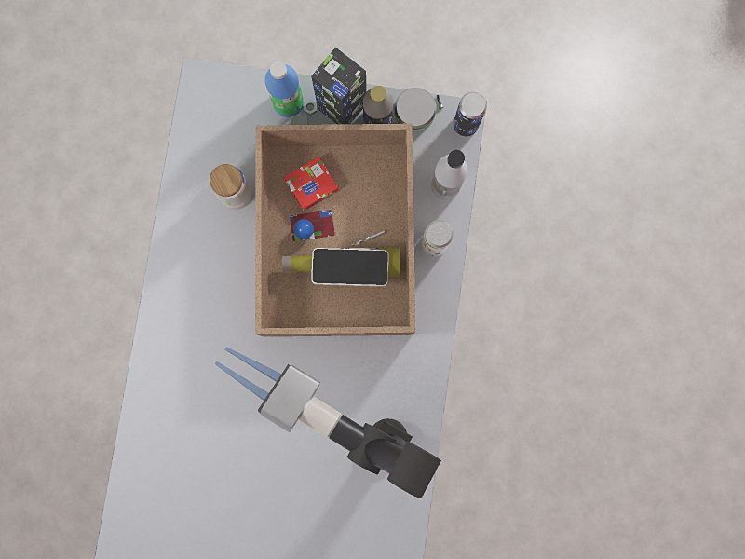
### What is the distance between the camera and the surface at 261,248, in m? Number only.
1.67

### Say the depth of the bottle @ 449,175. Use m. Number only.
1.63

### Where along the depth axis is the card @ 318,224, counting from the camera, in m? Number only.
1.79

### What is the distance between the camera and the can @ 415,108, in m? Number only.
1.78

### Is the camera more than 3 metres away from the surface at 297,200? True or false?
false

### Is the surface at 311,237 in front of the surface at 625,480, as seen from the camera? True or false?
true

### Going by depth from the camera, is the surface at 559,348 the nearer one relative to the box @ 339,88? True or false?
false

